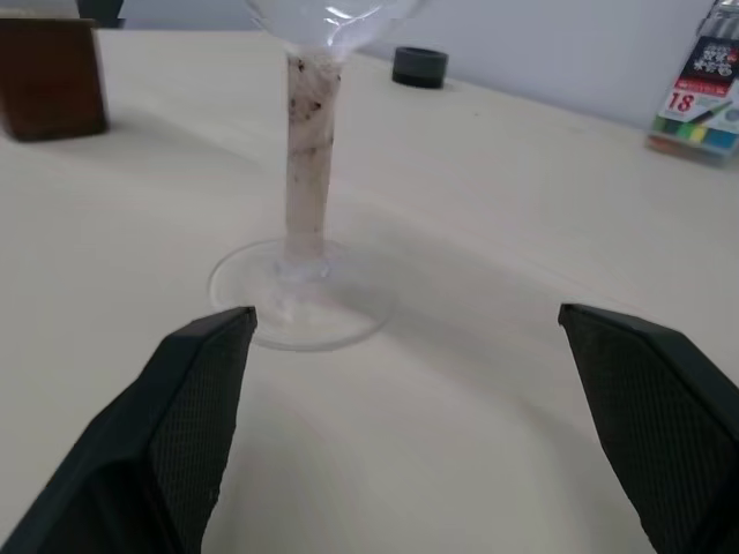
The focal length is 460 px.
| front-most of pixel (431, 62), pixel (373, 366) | Pixel (373, 366). |
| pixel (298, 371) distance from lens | 0.135 metres. |
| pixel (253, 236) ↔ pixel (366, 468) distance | 0.122 metres. |
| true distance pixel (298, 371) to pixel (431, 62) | 0.479 metres. |
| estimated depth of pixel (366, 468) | 0.108 metres. |
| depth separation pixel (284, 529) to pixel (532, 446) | 0.024 metres. |
